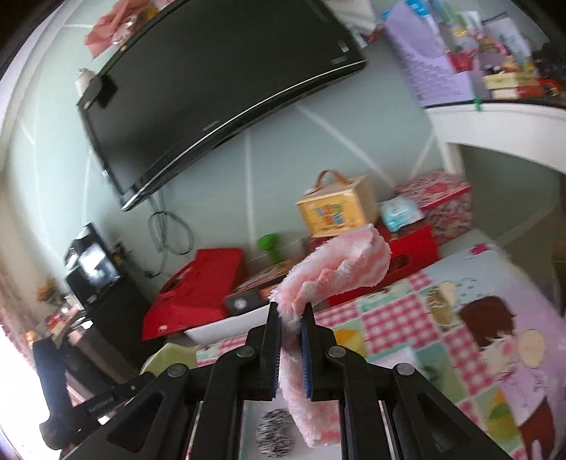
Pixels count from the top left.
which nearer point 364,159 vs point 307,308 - Point 307,308.
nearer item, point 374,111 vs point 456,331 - Point 456,331.
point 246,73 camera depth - 480 millimeters.
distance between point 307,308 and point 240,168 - 686 millimeters.
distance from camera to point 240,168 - 728 millimeters.
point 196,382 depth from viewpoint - 61 millimeters.
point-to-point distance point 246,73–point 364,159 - 451 millimeters.
